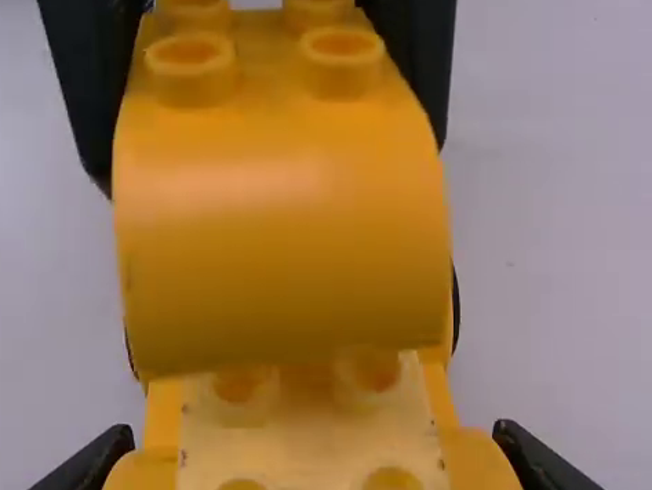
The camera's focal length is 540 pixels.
width of the yellow block at (280, 216) in scene	3.1 centimeters
